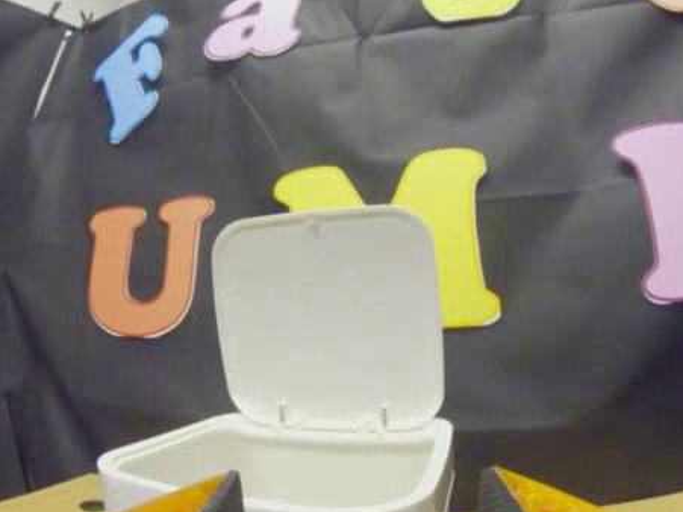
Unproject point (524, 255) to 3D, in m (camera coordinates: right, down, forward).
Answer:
(0.258, -0.002, 0.650)

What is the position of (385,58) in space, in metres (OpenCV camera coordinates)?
(0.072, -0.391, 0.780)

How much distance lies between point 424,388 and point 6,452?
107.6 cm

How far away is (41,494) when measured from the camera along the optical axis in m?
0.682

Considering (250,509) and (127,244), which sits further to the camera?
(127,244)

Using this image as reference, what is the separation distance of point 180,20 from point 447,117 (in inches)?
29.34

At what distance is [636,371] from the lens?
0.558 meters

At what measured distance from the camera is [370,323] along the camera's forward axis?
1.233ft

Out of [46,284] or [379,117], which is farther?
[46,284]

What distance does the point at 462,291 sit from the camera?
2.214ft

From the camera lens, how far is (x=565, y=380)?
598 mm

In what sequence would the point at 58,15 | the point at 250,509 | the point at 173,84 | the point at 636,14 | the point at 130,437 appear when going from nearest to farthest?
1. the point at 250,509
2. the point at 636,14
3. the point at 130,437
4. the point at 173,84
5. the point at 58,15

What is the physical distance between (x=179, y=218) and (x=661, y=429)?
900 millimetres

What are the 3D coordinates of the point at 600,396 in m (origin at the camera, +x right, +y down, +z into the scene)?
(0.356, 0.218, 0.576)

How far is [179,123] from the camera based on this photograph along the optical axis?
0.921m

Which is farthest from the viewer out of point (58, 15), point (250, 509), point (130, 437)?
point (58, 15)

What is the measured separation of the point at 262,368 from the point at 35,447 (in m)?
0.950

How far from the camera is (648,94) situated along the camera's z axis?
596mm

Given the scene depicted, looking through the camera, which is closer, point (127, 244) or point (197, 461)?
point (197, 461)

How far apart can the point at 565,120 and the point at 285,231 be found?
51.1 cm

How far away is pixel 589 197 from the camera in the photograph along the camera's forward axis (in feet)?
2.037

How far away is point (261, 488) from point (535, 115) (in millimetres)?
671

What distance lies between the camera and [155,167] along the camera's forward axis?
92.0cm
